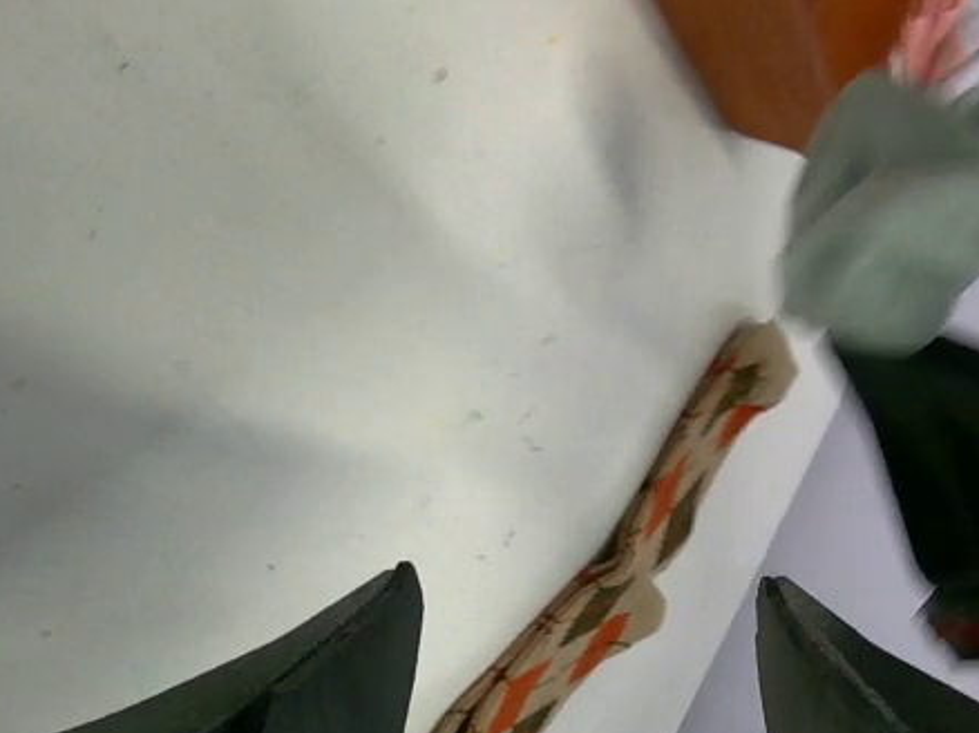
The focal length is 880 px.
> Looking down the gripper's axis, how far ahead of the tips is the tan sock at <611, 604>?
0.141 metres ahead.
